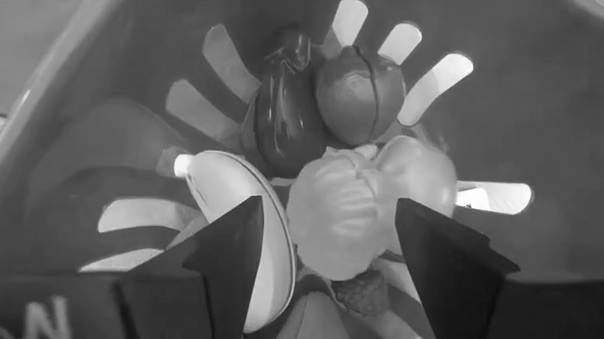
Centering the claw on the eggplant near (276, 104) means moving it 2.2 centimetres to the left and 3.3 centimetres up.
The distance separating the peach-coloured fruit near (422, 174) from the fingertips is 5.6 centimetres.
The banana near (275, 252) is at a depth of 13.5 centimetres.
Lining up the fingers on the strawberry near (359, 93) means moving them 1.6 centimetres to the right and 3.8 centimetres up.
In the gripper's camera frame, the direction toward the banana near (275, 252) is down.
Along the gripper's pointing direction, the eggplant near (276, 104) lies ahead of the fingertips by 4.9 centimetres.
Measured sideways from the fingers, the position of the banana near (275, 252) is 2.2 centimetres to the left.
